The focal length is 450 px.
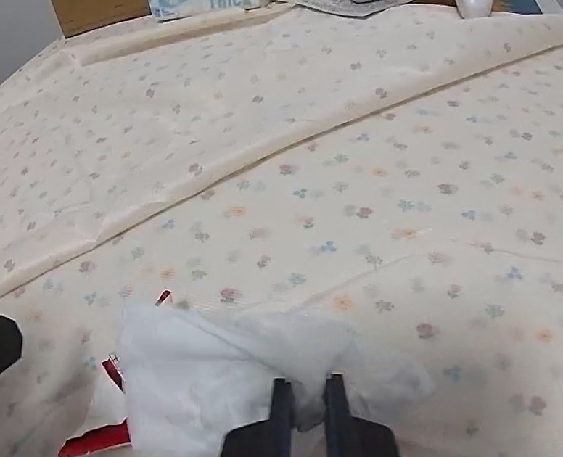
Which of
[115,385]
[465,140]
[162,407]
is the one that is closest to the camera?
[162,407]

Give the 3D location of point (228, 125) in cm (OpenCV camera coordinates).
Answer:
(-3.6, -6.9, 29.2)

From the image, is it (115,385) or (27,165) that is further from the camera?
(27,165)

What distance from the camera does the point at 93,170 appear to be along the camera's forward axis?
11.45 inches

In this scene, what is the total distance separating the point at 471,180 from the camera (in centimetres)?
22.9

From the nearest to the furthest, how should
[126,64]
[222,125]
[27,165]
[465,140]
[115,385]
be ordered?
[115,385] → [465,140] → [222,125] → [27,165] → [126,64]

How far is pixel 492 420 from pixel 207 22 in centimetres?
41.3

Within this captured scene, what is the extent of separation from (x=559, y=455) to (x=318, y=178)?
184mm

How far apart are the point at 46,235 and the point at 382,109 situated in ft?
0.742

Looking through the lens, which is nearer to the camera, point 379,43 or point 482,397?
point 482,397

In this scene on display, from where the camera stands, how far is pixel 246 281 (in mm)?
208

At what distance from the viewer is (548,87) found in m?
0.287

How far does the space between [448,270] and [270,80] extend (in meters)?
0.199

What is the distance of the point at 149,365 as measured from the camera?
13.9cm

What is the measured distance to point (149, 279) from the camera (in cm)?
21.9

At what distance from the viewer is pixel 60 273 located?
0.763 ft

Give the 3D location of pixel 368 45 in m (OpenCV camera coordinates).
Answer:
(0.065, -0.141, 0.317)

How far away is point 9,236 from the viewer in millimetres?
264

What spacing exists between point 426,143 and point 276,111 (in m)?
0.099

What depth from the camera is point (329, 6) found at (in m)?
0.420

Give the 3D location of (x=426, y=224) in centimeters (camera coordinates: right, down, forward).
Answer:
(7.2, -0.3, 21.4)

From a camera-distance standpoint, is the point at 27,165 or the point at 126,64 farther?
the point at 126,64

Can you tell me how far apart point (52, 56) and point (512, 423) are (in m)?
0.525
